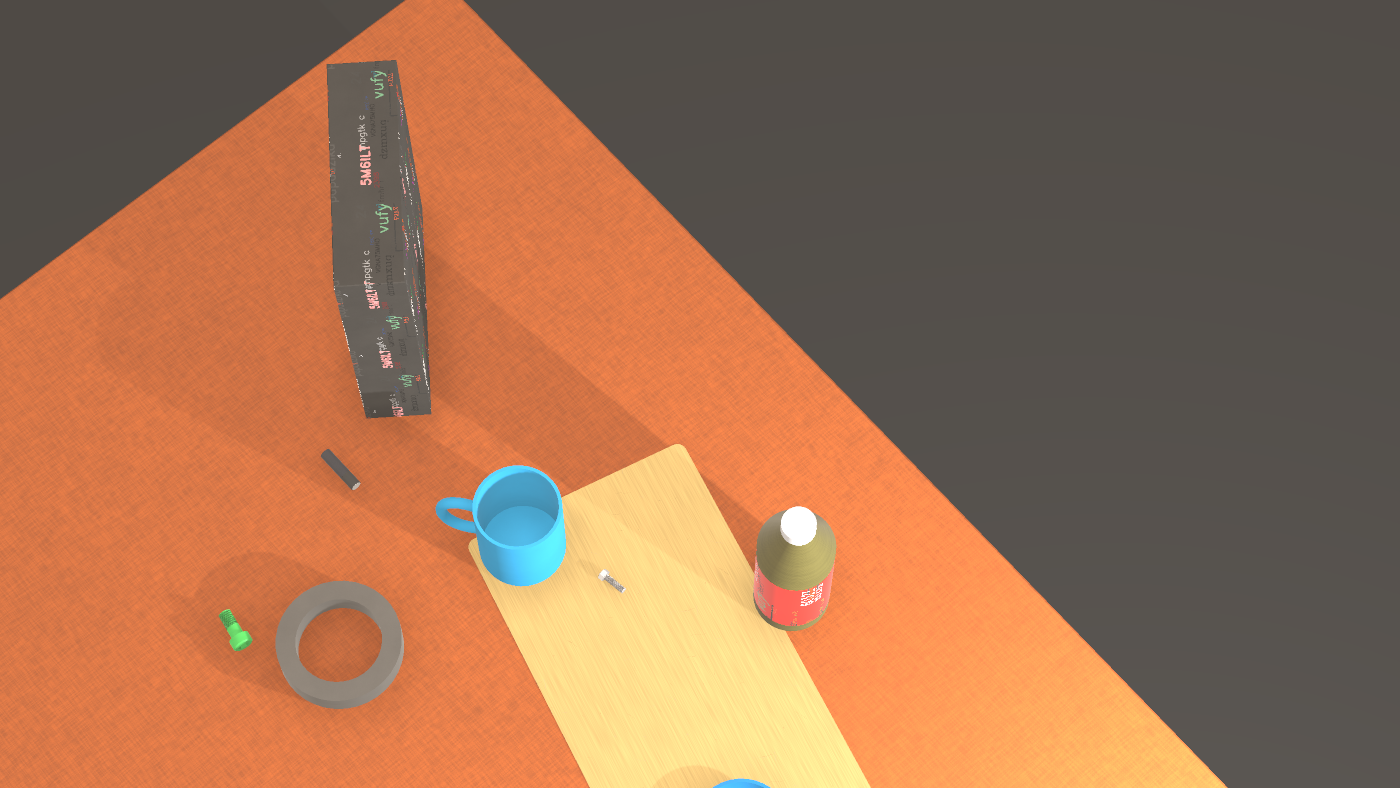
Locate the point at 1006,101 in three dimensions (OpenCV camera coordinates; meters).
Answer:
(0.389, -0.372, 3.849)

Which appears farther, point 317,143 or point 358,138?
point 317,143

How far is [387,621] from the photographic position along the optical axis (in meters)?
2.661

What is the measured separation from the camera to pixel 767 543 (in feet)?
8.414

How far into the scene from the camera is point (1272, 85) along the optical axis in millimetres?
3860

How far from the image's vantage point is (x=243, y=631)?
104.90 inches

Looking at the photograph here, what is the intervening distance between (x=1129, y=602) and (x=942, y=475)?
10.63 inches

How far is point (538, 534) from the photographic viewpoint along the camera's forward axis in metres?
2.714

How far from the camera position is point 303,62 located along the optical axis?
12.675ft

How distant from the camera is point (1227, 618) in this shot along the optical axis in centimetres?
358.4

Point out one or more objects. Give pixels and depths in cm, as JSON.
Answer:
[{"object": "box", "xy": [378, 238], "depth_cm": 251.3}, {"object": "mug", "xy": [514, 524], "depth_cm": 271.7}]

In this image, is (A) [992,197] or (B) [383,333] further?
(A) [992,197]

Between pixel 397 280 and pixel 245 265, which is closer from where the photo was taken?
pixel 397 280

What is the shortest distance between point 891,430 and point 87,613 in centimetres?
126.4

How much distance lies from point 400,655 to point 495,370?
0.290 meters

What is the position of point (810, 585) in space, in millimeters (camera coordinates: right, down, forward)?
(94, 163, 2577)

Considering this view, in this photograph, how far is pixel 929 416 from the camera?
3681 millimetres

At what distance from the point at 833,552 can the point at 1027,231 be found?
1.284m
